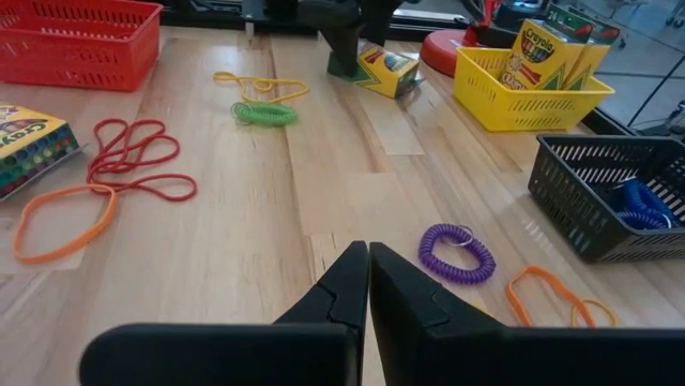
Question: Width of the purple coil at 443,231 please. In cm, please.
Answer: 5.3

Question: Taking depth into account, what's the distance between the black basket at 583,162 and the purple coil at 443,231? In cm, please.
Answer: 16.9

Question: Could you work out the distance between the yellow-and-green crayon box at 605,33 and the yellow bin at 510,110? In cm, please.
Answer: 13.0

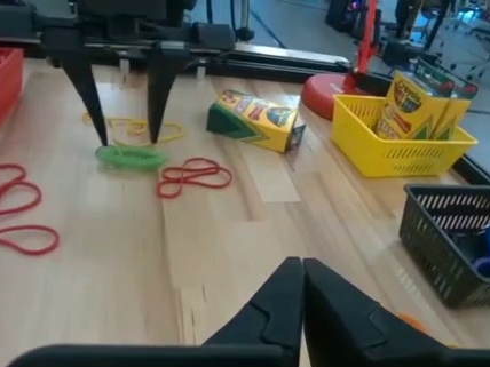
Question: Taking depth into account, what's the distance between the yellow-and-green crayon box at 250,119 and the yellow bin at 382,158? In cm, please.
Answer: 15.6

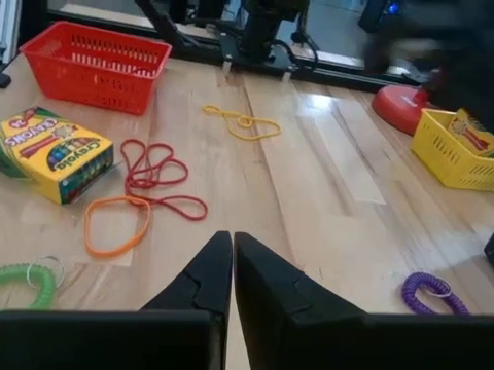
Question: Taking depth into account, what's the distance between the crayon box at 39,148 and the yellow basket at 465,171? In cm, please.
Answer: 47.2

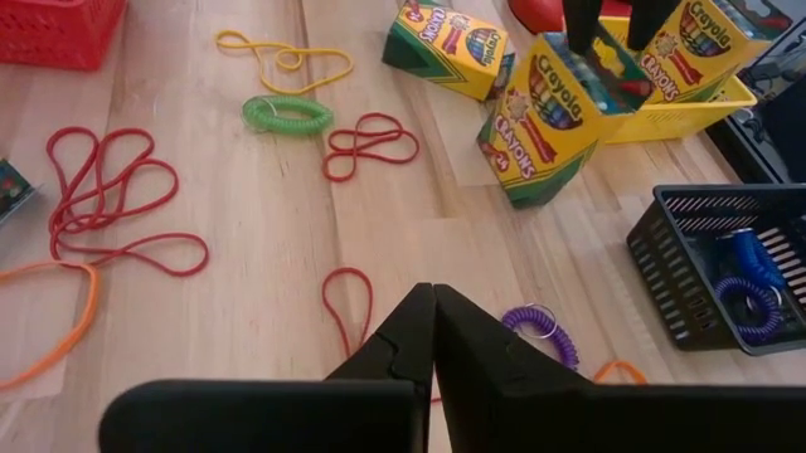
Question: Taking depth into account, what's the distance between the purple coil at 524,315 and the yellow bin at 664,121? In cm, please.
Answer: 22.6

